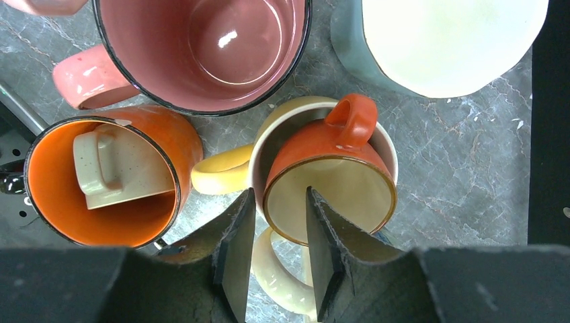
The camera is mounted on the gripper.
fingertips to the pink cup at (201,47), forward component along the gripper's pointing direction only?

4.9 inches.

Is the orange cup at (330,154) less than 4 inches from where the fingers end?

Yes.

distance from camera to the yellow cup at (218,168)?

6.8 inches.

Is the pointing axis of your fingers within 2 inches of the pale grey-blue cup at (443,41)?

No.

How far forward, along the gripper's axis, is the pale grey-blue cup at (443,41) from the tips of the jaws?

1.7 inches.

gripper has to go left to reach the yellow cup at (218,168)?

Yes.

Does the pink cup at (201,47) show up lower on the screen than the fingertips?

No.

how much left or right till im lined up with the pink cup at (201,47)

2.4 inches left.

